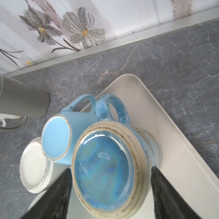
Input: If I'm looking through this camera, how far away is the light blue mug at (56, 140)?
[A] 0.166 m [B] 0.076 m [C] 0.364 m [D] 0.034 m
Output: A
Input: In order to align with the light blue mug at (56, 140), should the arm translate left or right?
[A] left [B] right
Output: A
